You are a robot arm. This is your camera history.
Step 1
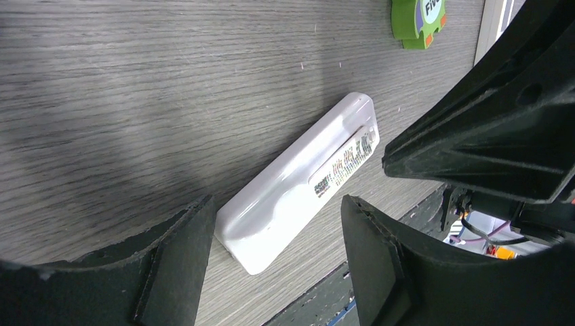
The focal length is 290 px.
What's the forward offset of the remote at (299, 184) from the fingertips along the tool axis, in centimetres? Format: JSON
{"result_cm": 1.5}
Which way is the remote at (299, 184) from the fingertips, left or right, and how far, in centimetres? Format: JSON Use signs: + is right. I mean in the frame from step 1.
{"right_cm": 1.0}
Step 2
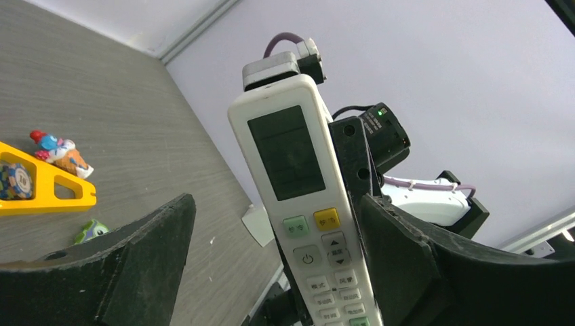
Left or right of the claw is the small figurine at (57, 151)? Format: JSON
{"result": "left"}
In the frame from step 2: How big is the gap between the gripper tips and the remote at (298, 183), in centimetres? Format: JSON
{"result_cm": 3.3}
